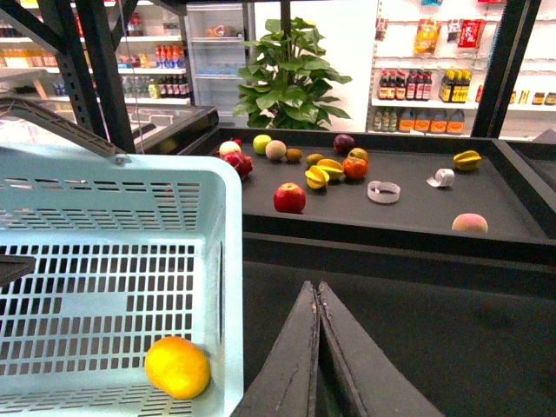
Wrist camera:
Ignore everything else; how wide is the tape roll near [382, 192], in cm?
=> ~10.3 cm.
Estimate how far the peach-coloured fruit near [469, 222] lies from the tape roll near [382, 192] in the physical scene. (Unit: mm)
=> ~309 mm.
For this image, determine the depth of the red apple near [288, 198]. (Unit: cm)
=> ~103.1 cm.
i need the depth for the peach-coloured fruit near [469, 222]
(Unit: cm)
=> ~88.4 cm.
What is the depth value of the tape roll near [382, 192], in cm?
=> ~113.9 cm.
